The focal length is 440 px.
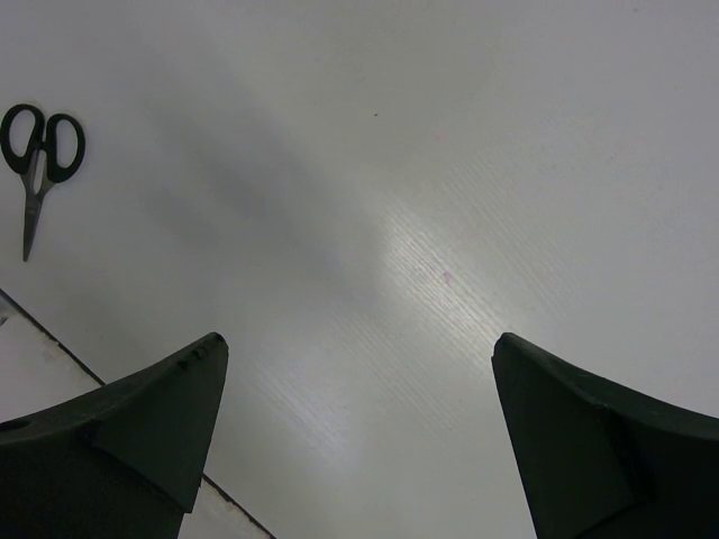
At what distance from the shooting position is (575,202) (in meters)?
0.356

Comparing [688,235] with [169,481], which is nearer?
[169,481]

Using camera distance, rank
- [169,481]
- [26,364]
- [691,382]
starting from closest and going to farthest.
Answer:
[169,481]
[26,364]
[691,382]

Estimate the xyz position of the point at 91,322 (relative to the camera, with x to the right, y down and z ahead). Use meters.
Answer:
(-0.217, 0.040, 0.347)

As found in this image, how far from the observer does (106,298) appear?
345 mm

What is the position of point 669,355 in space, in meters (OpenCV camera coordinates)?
(0.262, 0.072, 0.377)

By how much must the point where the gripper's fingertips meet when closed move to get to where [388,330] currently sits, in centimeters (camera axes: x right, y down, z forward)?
(2.1, 2.4, 21.2)

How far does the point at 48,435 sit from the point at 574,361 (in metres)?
0.385

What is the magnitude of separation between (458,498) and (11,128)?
1.518 feet

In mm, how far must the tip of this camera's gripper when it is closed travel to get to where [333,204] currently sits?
213

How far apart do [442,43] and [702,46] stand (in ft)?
0.685

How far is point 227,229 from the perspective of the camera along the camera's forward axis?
34.4 cm

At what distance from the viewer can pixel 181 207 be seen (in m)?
0.340

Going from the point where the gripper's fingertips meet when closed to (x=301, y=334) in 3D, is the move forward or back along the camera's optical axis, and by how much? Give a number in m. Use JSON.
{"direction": "forward", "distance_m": 0.209}

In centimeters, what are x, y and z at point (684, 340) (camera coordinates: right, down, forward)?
(27.5, 5.9, 37.6)

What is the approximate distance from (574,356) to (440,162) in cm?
19.9

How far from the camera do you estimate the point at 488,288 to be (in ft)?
1.185

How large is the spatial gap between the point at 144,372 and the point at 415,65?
30.8 cm

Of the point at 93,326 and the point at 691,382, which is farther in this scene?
the point at 691,382

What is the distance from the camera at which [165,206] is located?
33.9 cm

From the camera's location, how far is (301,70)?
33.2cm

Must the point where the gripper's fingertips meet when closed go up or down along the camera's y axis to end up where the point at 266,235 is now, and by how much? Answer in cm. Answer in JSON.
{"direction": "up", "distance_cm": 5.2}

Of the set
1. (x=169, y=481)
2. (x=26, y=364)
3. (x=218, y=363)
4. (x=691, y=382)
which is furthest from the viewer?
(x=691, y=382)

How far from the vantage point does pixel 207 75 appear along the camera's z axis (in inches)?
12.93

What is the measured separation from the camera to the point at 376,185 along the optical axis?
34.6 centimetres

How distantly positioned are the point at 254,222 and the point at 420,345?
16.6cm
